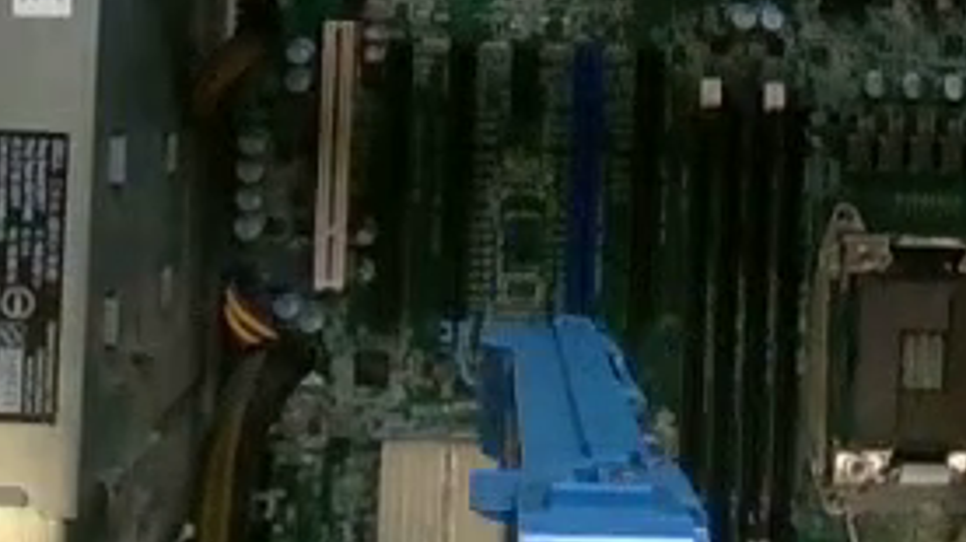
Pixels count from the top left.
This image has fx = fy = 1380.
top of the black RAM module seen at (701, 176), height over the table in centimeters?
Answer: It reaches 2.4 centimetres.
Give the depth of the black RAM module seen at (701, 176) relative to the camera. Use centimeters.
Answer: The camera is 45.7 centimetres from the black RAM module seen at (701, 176).
